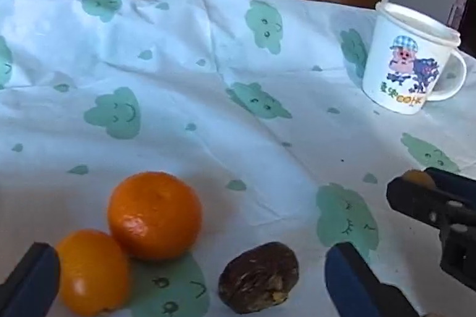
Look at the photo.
Along the viewing direction, how far away is the dark wrinkled fruit? In m, please. Roughly is fine. Just the number. -> 0.15
Along the viewing direction, how far away is the cloud-print tablecloth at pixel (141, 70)? In m, please. Roughly is fine. Just the number. -> 0.35
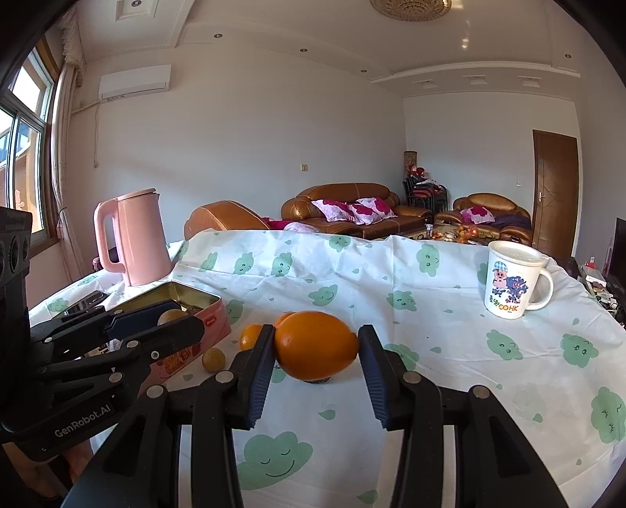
Along the viewing direction, how far away is the bigger orange? In m, please. Roughly is fine. Just the number. -> 0.10
